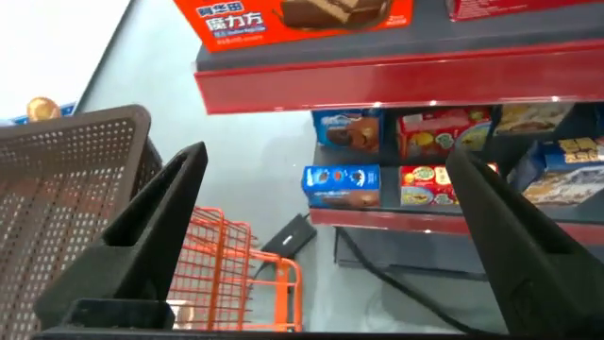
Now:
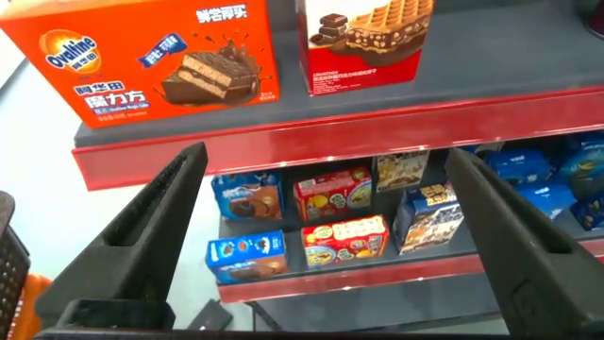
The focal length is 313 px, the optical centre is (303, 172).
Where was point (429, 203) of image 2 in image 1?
[568, 160]
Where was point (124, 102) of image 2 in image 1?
[241, 25]
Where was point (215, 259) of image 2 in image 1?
[310, 184]
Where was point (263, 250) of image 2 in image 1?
[358, 183]
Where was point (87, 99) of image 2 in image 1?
[207, 21]
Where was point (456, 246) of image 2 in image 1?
[583, 212]
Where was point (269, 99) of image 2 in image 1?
[398, 24]
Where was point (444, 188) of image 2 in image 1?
[596, 144]
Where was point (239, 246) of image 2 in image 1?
[334, 174]
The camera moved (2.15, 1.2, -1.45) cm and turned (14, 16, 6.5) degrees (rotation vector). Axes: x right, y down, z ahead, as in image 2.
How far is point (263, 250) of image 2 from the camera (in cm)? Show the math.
Match in image 1: (358, 183)
Lens distortion: small
Without the rotation = (358, 183) rotated by (-14, -16, -6.5) degrees = (275, 260)
Disparity in x = 275 − 263 = 12 px
Pixels from centre = 275 − 303 = -28 px
Depth = (focal length × move right − pixels from centre × move ahead) / disparity = (313 × 2.15 − (-28) × (-1.45)) / 12 = (672.95 − 40.6) / 12 = 632.35 / 12 = 52.7 cm
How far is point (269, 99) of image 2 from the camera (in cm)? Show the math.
Match in image 1: (398, 24)
Lens distortion: small
Without the rotation = (398, 24) rotated by (-14, -16, -6.5) degrees = (293, 109)
Disparity in x = 293 − 269 = 24 px
Pixels from centre = 293 − 303 = -10 px
Depth = (focal length × move right − pixels from centre × move ahead) / disparity = (313 × 2.15 − (-10) × (-1.45)) / 24 = (672.95 − 14.5) / 24 = 658.45 / 24 = 27.4 cm
